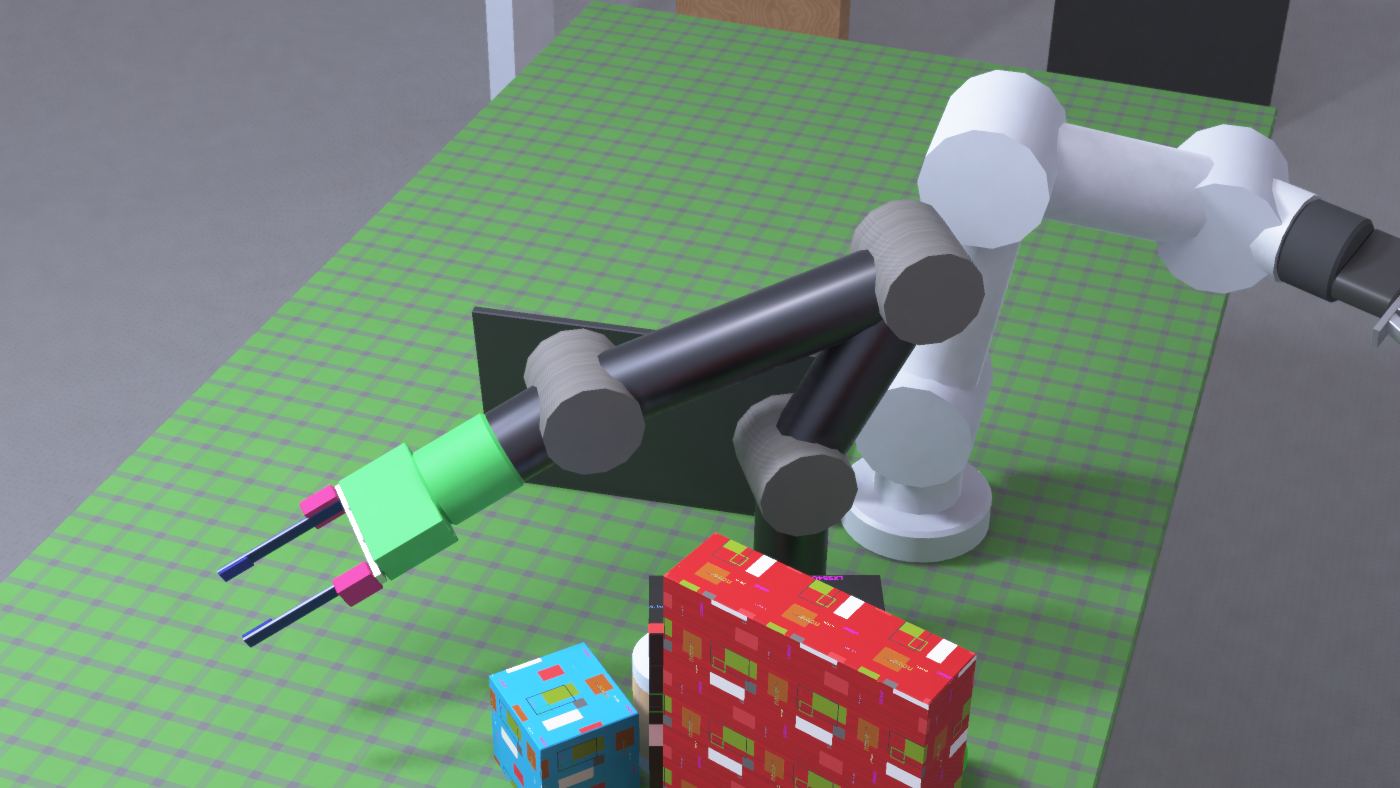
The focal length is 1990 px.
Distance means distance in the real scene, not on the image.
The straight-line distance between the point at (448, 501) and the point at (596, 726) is 0.2 m.
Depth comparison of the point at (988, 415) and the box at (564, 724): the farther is the point at (988, 415).
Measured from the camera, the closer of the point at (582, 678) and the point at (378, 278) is the point at (582, 678).
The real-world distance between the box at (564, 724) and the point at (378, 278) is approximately 0.8 m.
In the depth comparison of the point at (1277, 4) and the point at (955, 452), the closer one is the point at (955, 452).
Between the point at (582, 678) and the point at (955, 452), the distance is 0.4 m.
